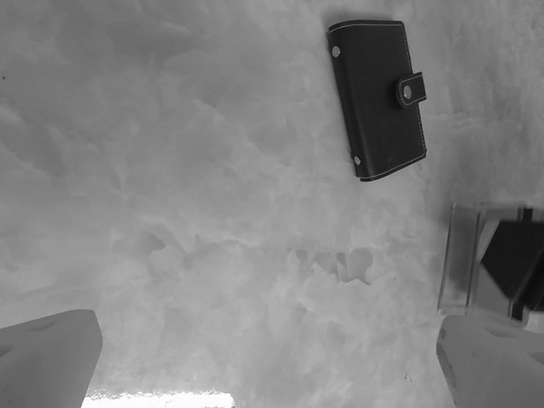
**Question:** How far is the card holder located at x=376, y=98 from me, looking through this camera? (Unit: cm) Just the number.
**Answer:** 23.6

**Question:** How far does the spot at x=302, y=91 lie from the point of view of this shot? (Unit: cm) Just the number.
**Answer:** 21.8

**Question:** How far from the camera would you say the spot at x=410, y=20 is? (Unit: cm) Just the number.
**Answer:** 28.0

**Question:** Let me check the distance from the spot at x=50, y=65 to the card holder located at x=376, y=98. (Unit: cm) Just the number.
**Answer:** 19.2

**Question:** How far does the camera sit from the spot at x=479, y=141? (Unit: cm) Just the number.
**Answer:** 35.2

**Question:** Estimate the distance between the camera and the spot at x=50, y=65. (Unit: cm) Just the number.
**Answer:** 14.1

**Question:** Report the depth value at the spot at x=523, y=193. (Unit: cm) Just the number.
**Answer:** 42.4

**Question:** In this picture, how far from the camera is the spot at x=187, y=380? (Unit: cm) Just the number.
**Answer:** 18.1

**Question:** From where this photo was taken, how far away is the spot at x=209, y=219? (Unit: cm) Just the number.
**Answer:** 18.5

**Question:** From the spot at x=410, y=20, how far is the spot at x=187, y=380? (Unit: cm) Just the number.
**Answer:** 30.9

